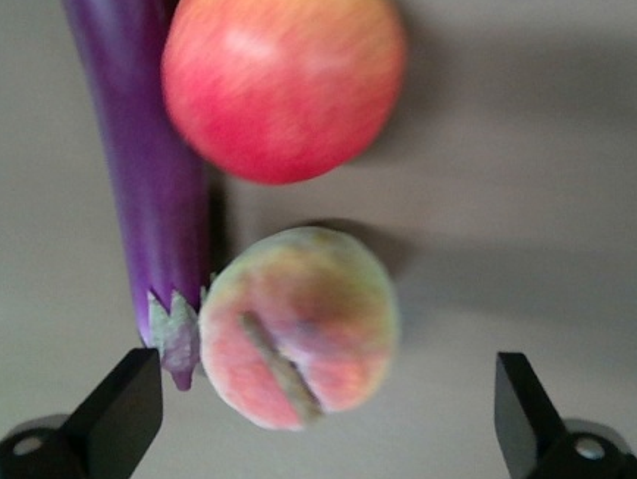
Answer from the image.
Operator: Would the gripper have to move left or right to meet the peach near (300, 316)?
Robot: Left, that's it.
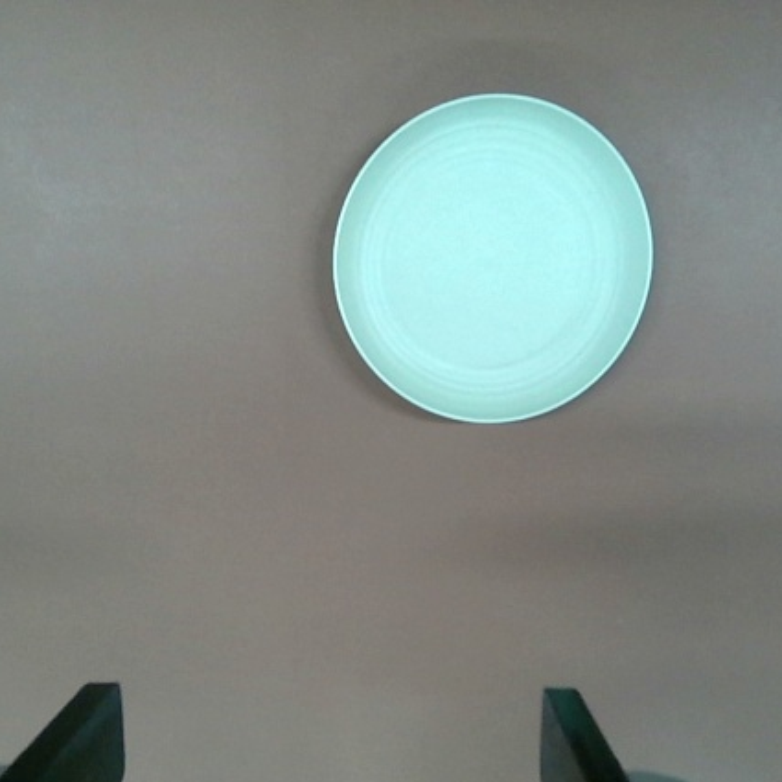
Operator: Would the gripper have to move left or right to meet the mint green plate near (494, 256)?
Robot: Right, that's it.
